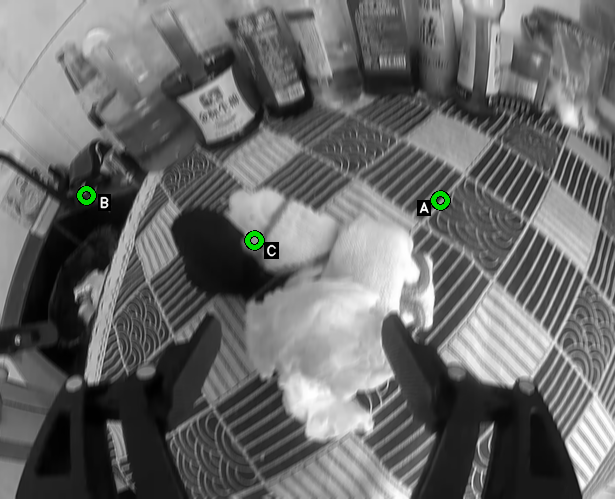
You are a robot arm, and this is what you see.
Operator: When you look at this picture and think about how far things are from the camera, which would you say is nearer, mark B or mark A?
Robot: Mark A
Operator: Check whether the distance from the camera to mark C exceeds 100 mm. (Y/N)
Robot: Y
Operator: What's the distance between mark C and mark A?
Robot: 157 mm
